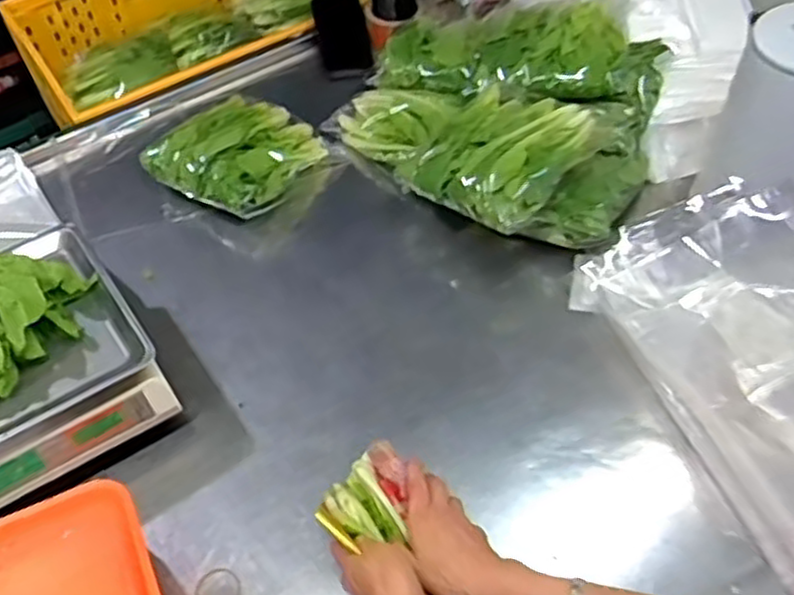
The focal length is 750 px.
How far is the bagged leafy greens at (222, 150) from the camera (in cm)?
102.5
